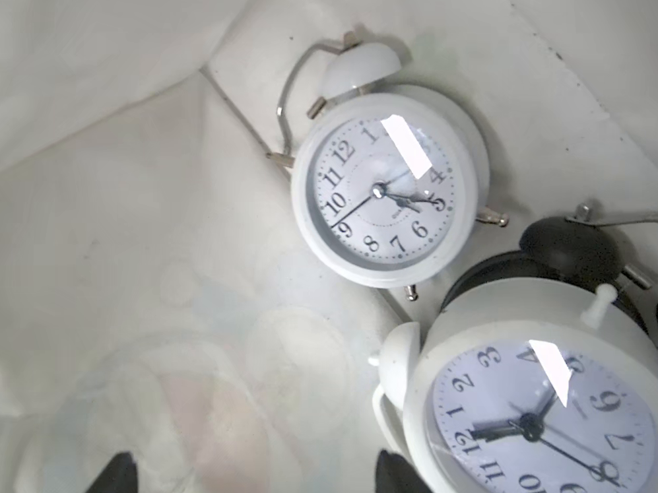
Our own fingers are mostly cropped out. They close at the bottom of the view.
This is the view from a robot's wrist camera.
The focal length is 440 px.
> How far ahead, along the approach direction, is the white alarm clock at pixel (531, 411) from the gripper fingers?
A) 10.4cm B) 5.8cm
B) 5.8cm
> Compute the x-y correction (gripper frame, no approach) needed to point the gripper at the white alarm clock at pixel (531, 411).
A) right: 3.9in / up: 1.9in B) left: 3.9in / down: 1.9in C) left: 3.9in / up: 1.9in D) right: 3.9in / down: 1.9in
D) right: 3.9in / down: 1.9in
